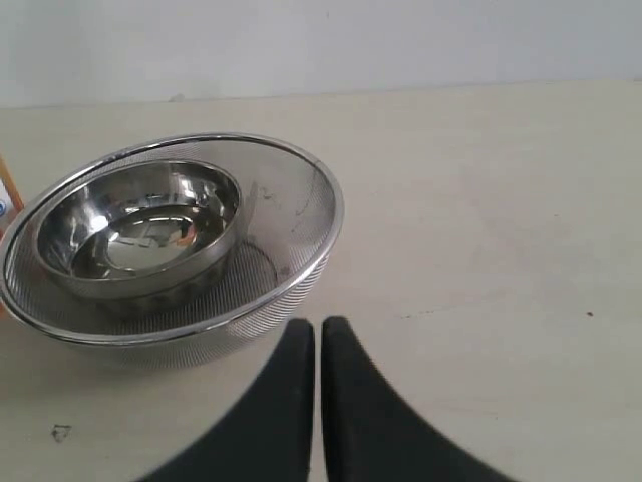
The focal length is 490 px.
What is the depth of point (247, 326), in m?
0.265
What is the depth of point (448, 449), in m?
0.067
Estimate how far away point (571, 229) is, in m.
0.407
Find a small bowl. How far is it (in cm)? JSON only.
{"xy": [143, 235], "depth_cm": 36.9}
